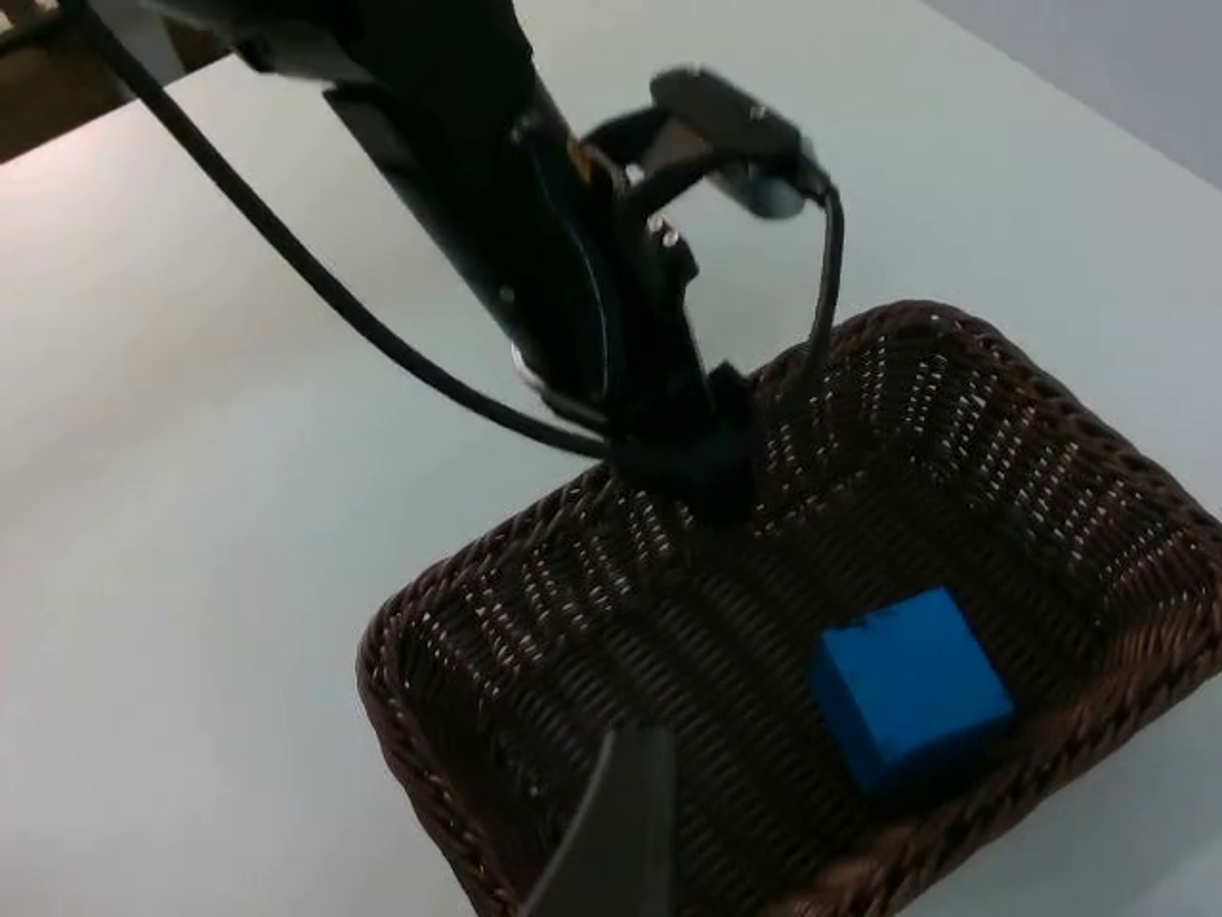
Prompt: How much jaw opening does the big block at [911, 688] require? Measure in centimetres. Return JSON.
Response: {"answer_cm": 6.5}

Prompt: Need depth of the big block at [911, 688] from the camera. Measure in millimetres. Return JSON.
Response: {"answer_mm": 408}

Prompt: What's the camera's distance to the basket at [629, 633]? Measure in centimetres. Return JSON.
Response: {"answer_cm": 48.6}

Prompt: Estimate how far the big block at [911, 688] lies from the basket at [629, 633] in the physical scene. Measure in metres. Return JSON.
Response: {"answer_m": 0.125}

